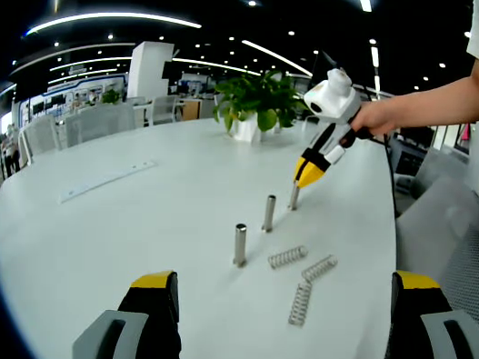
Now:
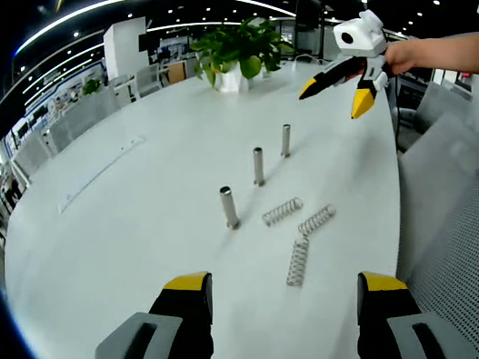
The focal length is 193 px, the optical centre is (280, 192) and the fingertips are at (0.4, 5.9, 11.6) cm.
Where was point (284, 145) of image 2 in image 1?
[292, 199]
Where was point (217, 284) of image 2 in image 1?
[220, 312]
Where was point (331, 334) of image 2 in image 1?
out of view
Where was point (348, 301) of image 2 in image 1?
[356, 340]
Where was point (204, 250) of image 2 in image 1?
[208, 279]
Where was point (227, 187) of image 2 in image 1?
[243, 225]
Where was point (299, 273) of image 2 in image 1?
[301, 313]
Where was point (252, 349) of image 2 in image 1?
out of view
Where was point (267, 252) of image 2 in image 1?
[271, 292]
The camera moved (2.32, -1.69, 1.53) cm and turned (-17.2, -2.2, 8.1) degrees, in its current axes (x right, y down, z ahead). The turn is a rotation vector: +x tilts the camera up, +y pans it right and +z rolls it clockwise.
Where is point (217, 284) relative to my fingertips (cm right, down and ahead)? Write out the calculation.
Same point in image 1: (220, 312)
Lens distortion: too large to triangulate
Depth ≈ 17.2 cm
Right of the camera ≈ -6.4 cm
Down from the camera ≈ 9.3 cm
From the fingertips = (right, down, depth) - fingertips = (-6.4, 9.3, 17.2) - (0.4, 5.9, 11.6) = (-6.8, 3.4, 5.6) cm
Is that point where the fingertips would close? no
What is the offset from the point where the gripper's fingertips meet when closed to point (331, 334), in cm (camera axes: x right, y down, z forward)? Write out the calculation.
Same point in image 1: out of view, so can't triangulate
Depth ≈ 13.8 cm
Right of the camera ≈ 4.7 cm
Down from the camera ≈ 13.2 cm
From the fingertips = (right, down, depth) - fingertips = (4.7, 13.2, 13.8) - (0.4, 5.9, 11.6) = (4.3, 7.3, 2.2) cm
Is that point where the fingertips would close? no
